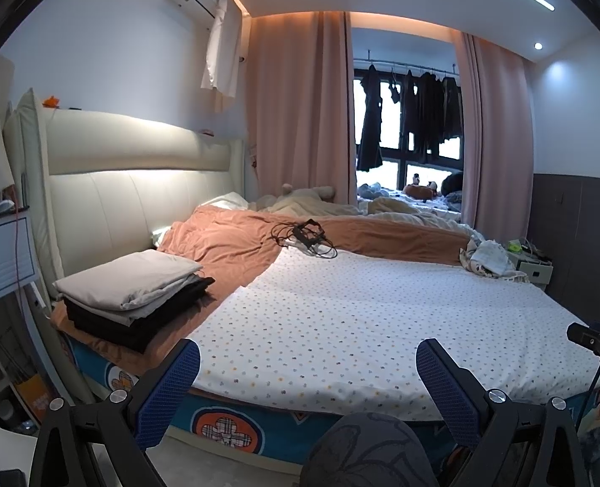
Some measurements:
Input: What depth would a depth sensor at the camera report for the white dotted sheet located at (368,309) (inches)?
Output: 24.0 inches
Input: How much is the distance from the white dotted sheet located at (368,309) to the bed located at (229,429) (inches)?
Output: 16.7 inches
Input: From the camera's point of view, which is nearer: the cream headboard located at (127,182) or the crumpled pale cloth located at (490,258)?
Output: The cream headboard
